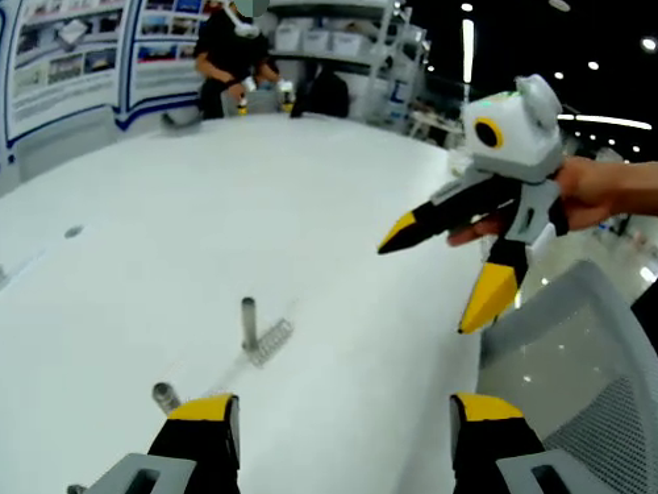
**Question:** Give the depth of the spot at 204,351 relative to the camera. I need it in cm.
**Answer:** 22.2cm.

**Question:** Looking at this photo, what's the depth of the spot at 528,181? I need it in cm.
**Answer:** I'd estimate 17.2cm.

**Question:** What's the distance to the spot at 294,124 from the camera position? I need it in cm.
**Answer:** 124.4cm, roughly.

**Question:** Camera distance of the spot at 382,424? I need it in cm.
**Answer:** 19.1cm or so.

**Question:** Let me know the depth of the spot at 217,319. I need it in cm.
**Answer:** Approximately 25.6cm.

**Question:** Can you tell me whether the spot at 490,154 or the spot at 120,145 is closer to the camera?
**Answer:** The spot at 490,154 is in front.

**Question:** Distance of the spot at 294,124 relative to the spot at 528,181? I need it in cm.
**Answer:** Around 124.0cm.

